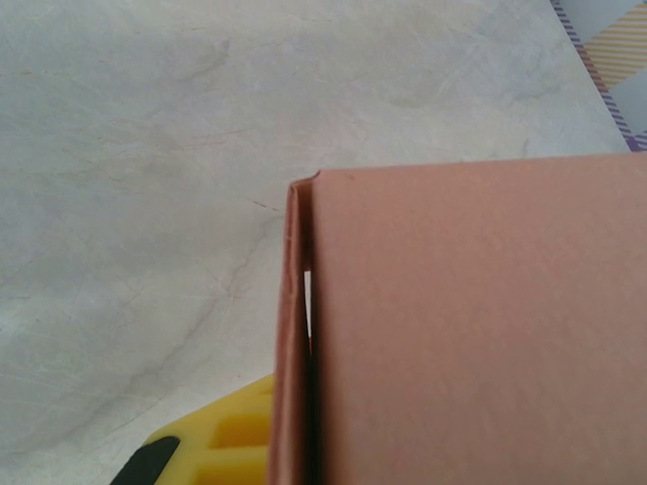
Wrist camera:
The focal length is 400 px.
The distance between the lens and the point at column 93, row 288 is 22 cm.
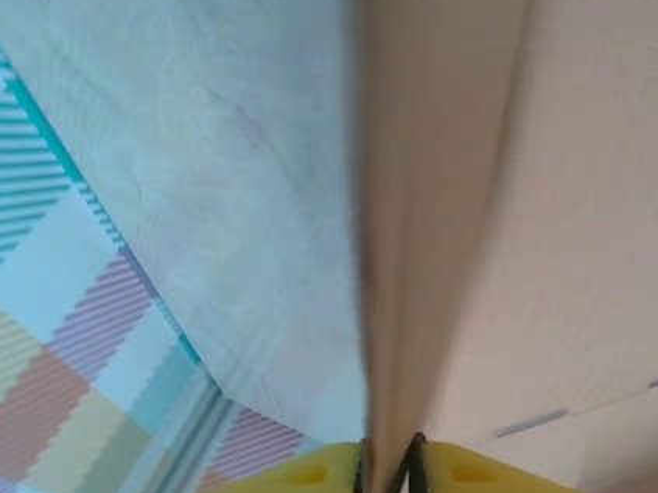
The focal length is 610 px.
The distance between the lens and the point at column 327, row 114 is 22 cm.
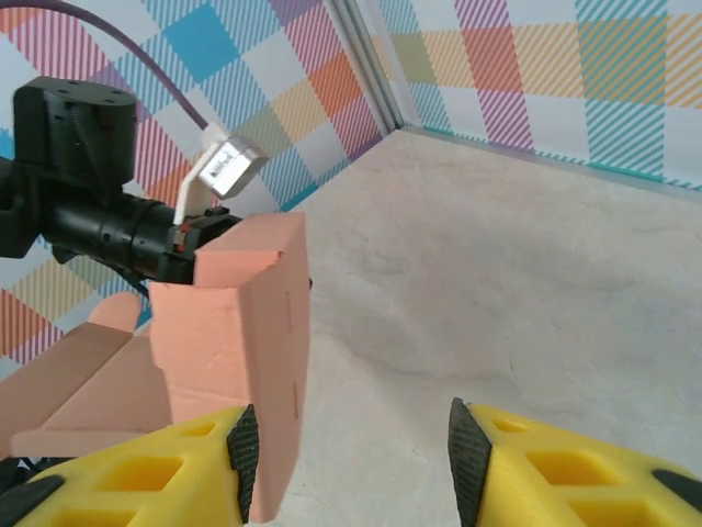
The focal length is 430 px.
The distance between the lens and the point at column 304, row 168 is 84 cm.
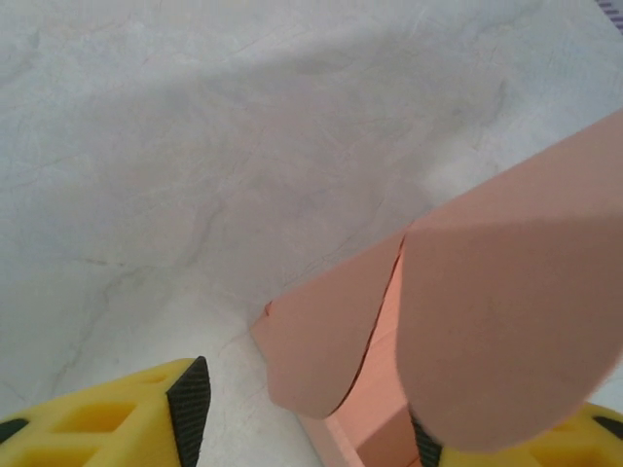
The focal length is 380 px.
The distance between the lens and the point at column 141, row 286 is 19 cm.
